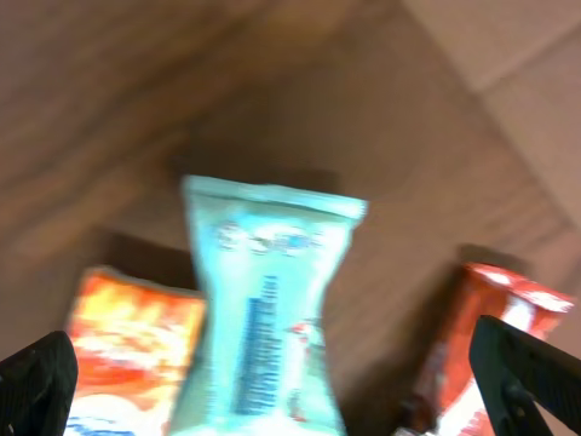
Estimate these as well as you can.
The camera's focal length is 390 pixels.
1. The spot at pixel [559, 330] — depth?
around 236 mm
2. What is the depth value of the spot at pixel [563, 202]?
around 246 mm
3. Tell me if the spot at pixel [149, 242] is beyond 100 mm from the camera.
yes
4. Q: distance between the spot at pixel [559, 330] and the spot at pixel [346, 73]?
around 193 mm
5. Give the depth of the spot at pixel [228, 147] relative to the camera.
around 209 mm
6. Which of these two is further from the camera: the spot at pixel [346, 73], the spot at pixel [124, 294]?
the spot at pixel [346, 73]
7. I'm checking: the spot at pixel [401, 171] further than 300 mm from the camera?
no
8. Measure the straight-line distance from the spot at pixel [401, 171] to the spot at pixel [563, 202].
around 105 mm
